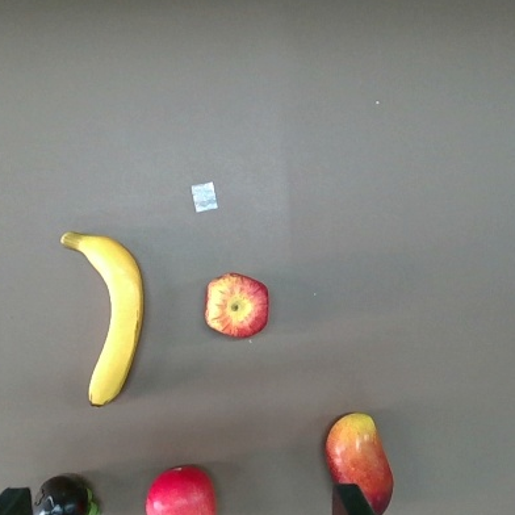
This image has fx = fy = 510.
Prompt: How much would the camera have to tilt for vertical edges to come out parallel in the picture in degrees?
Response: 84°

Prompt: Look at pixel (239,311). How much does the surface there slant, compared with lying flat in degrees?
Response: 3°

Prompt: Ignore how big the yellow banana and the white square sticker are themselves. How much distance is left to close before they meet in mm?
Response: 86 mm

